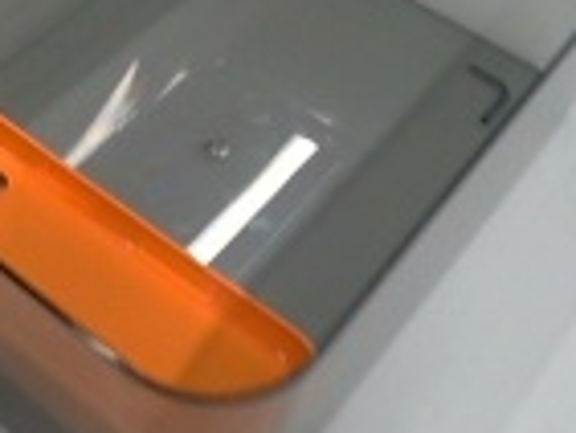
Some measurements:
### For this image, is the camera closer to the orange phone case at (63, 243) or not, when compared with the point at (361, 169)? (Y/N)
Y.

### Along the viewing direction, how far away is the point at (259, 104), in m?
That's 0.310 meters.

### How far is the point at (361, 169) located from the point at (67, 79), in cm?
I get 10.6 centimeters.

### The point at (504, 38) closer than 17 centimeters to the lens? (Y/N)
N.

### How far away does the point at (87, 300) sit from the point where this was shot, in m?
About 0.246 meters.

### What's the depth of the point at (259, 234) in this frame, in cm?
27.8 centimeters.

